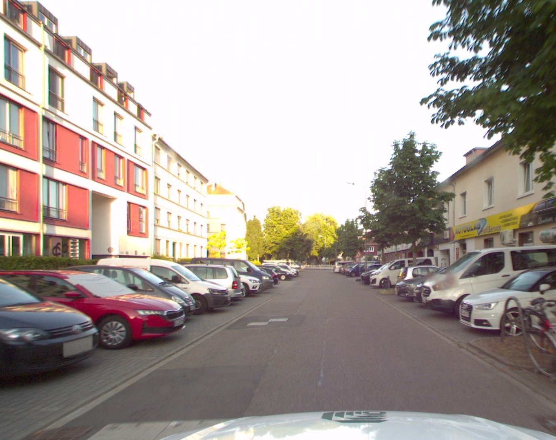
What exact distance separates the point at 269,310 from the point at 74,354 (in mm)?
8965

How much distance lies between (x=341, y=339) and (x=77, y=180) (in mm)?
26662

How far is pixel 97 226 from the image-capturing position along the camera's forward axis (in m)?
34.5

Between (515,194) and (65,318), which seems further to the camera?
(515,194)

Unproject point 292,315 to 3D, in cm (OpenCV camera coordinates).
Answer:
(53, 305, 1263)

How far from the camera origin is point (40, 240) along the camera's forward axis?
1016 inches

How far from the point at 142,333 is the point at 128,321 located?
33 centimetres

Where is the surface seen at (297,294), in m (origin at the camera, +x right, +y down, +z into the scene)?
(1.22, 4.19, 22.19)

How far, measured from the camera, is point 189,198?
5388cm

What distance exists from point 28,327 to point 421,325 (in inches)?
327

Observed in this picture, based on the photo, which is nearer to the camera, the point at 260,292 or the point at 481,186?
the point at 260,292

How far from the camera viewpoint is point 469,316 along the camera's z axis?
7.92 meters

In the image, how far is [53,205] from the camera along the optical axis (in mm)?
27965

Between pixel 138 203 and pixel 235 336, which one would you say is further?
pixel 138 203

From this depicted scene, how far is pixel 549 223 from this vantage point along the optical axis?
15219mm

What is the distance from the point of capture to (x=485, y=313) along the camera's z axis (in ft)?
25.1

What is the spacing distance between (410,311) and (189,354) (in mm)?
8081

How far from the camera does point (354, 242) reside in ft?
188

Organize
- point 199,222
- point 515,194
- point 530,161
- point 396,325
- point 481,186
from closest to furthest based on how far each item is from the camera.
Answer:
1. point 530,161
2. point 396,325
3. point 515,194
4. point 481,186
5. point 199,222

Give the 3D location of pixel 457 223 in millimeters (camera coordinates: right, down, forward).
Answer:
(13097, 202, 26985)

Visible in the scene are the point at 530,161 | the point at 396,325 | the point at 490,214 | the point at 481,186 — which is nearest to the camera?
the point at 530,161

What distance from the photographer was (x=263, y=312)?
46.2 feet

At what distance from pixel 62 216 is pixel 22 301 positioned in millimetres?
23399
